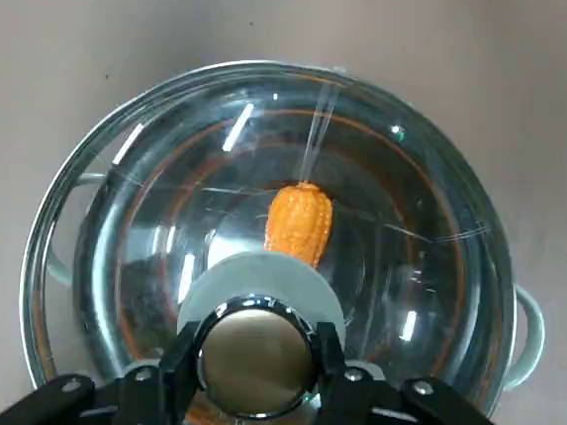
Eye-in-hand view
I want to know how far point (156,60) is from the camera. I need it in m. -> 0.350 metres
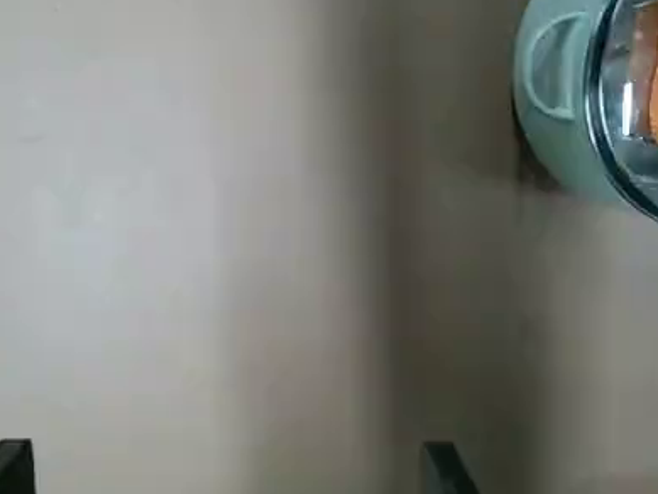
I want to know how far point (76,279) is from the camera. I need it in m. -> 0.574 metres
